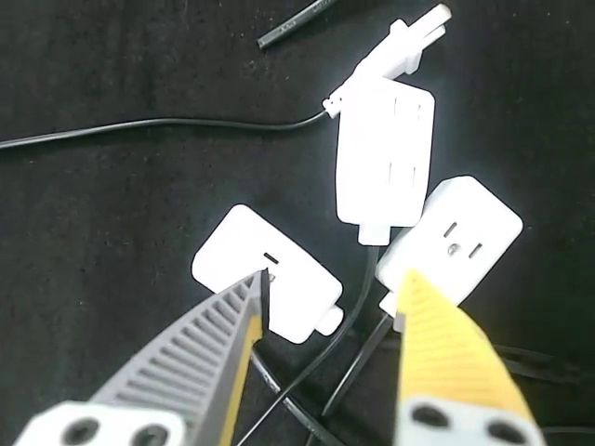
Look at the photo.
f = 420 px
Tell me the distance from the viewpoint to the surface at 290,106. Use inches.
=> Roughly 6.4 inches from the viewpoint.
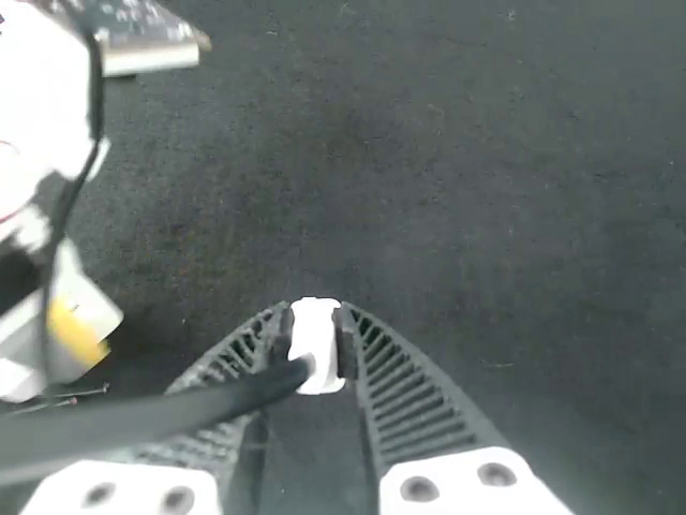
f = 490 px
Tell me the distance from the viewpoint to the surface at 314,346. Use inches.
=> Roughly 4.7 inches from the viewpoint.
